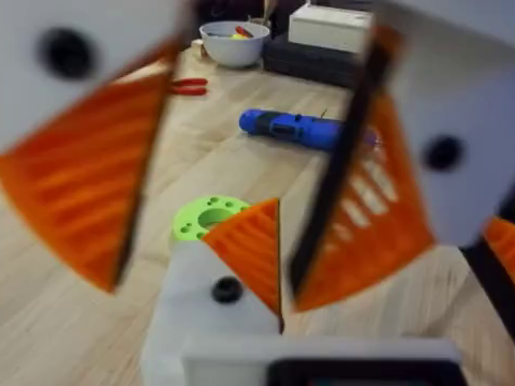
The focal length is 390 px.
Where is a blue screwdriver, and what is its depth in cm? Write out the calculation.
Position in the image: (294, 127)
Endpoints: (285, 141), (291, 114)
Apparent size = √((291 - 285)² + (141 - 114)²) = 28 px
True size ≈ 4.1 cm
Depth = focal length · true size / apparent size = 390 · 4.1 / 28 = 57.1 cm
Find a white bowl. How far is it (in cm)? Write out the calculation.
Position in the image: (233, 43)
Endpoints: (203, 44), (263, 44)
Apparent size = 263 - 203 = 60 px
True size ≈ 12.7 cm
Depth = focal length · true size / apparent size = 390 · 12.7 / 60 = 82.5 cm
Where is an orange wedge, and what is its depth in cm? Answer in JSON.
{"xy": [251, 247], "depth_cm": 18.4}
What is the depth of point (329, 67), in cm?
78.3
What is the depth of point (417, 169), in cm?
10.9
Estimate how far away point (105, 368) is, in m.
0.29
